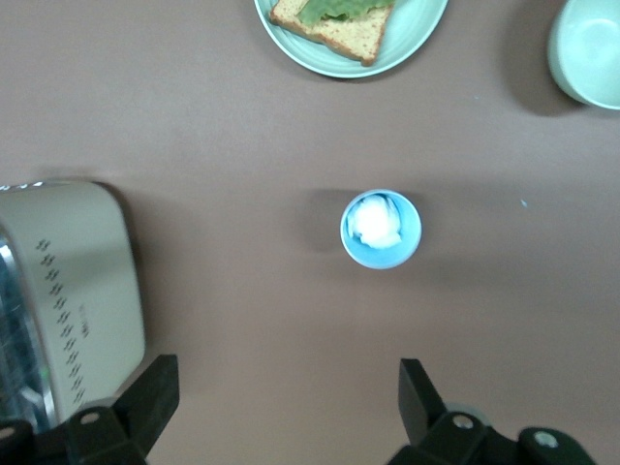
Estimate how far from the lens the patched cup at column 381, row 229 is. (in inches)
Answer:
About 16.3 inches.
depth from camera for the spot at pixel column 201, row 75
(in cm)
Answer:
41.0 centimetres.
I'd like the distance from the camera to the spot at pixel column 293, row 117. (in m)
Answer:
That's 0.417 metres.
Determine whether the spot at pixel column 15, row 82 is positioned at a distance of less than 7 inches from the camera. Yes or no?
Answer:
No
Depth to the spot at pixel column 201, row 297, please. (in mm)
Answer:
471 millimetres.
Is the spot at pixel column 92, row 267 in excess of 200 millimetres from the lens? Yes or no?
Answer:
Yes
